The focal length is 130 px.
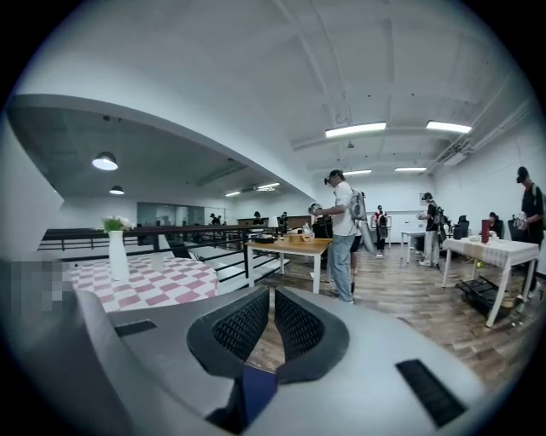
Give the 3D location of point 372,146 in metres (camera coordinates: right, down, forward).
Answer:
(3.286, -2.519, 3.272)

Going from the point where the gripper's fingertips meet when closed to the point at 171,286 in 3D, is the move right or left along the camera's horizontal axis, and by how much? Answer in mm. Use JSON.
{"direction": "left", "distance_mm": 424}

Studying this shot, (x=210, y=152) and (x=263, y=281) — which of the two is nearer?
(x=263, y=281)

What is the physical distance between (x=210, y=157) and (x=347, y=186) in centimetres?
433.7

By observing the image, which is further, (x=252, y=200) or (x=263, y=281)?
(x=252, y=200)

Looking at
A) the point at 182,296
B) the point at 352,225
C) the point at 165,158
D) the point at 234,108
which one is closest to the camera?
the point at 182,296

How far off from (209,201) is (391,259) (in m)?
7.174

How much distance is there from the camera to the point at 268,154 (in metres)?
2.689

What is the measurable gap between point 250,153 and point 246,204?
160.31 inches

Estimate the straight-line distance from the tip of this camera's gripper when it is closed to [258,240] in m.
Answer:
1.630

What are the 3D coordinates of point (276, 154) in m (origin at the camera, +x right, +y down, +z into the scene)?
(0.105, -1.710, 3.039)

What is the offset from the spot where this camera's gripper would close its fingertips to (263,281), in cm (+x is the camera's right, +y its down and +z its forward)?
(-16.0, 99.4, 205.4)

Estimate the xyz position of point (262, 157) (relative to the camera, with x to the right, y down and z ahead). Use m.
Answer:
(-0.211, -1.313, 2.470)

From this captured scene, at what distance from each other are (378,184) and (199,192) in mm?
8070

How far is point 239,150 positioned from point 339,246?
203.9 centimetres

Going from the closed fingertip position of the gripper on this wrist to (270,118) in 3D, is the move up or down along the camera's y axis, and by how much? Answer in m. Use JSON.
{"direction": "up", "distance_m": 2.665}

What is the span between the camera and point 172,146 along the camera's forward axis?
2.937 metres

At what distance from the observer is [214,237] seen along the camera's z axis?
15.912 ft

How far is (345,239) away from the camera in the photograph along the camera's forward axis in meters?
1.327

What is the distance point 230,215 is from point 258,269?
4.120 metres

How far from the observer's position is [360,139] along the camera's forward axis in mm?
3066

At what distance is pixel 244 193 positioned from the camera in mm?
6213

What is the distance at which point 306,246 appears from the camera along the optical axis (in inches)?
57.85

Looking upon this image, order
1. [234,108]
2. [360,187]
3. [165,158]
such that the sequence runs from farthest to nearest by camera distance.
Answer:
[360,187] > [165,158] > [234,108]

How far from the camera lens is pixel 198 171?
4778 millimetres

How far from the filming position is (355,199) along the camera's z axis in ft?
4.145
